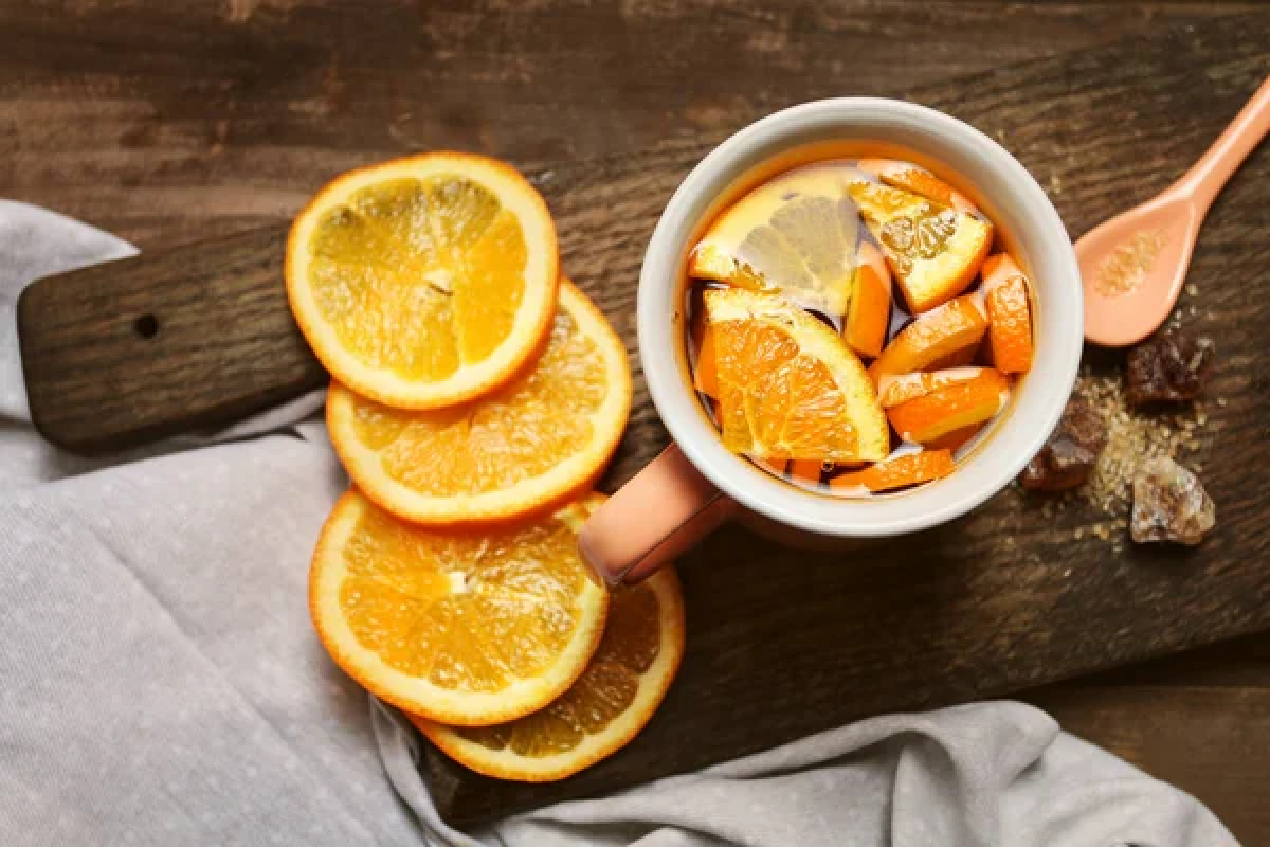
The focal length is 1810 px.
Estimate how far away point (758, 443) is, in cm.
40.0
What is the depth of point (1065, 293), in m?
0.392
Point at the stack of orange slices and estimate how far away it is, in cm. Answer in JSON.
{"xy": [473, 471], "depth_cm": 45.7}
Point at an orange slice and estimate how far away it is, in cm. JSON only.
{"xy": [496, 433], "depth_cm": 46.1}
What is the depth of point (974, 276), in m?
0.410
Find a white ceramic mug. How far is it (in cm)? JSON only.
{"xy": [699, 445], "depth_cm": 38.7}
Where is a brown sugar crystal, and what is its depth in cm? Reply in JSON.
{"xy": [1067, 449], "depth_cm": 45.5}
